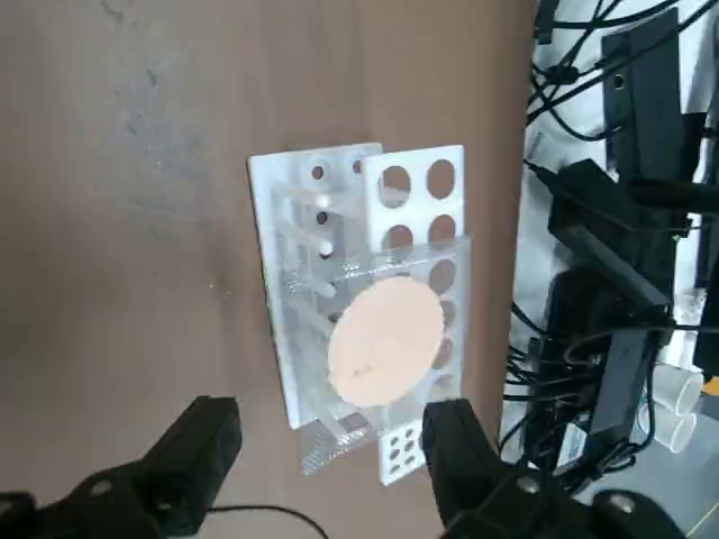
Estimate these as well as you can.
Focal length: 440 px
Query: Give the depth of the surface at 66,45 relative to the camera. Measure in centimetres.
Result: 22.2
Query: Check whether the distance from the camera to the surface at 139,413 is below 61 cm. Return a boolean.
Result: True
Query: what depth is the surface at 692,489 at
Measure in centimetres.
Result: 345.0
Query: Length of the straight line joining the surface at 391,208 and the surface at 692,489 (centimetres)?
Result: 450.1
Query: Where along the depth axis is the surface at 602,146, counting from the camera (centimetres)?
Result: 49.7
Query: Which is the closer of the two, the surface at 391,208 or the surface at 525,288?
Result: surface at 391,208
